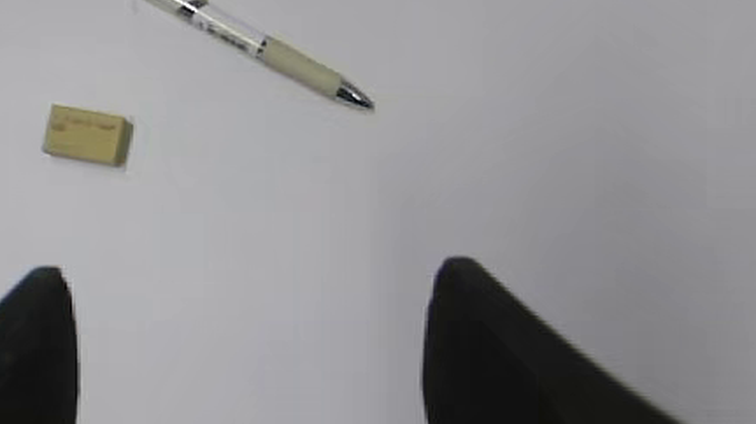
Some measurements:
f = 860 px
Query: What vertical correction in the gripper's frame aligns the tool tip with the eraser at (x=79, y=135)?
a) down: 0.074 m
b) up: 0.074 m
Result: a)
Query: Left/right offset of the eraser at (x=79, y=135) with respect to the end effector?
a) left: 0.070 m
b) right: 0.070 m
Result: a)
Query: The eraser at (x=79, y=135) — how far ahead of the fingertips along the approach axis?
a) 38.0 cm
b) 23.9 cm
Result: b)
